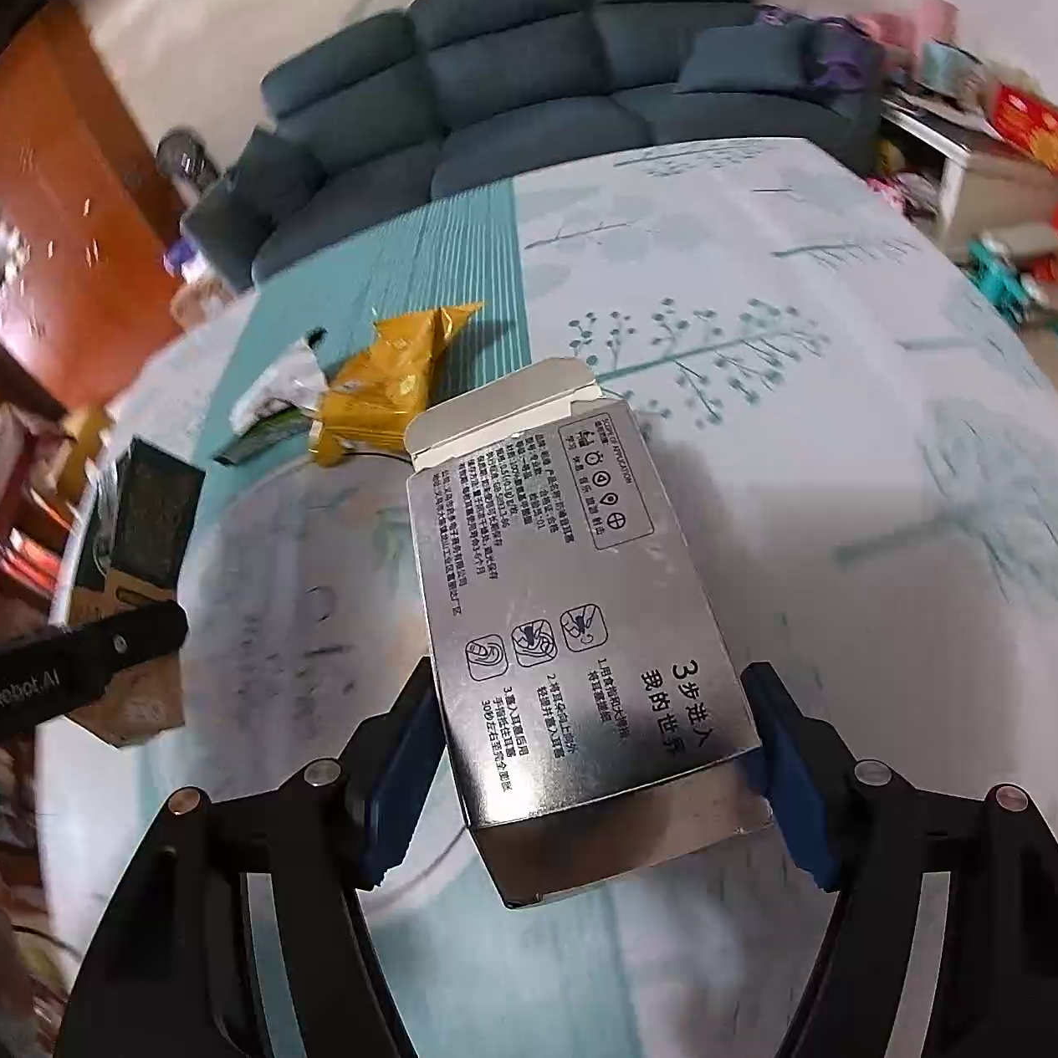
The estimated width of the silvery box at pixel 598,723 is 0.060 m.
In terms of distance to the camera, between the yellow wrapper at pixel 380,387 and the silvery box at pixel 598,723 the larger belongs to the yellow wrapper.
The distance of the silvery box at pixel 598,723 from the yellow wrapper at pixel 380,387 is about 0.147 m.
